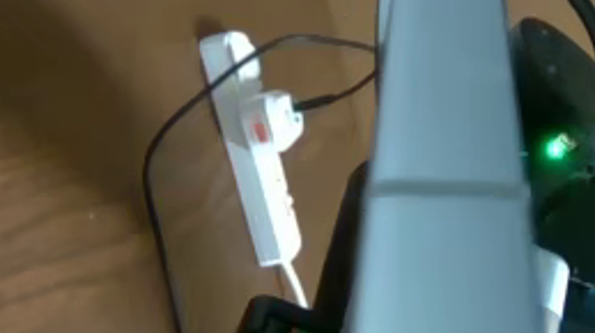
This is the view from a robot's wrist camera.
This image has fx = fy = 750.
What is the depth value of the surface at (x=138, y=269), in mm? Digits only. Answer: 508
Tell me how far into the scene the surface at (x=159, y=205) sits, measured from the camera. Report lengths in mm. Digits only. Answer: 547
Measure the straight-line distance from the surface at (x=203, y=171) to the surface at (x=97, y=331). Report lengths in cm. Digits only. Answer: 18.8
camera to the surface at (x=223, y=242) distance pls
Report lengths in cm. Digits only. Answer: 62.8
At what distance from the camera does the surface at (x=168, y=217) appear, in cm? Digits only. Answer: 55.6
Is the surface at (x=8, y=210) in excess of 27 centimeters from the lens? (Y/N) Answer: Y
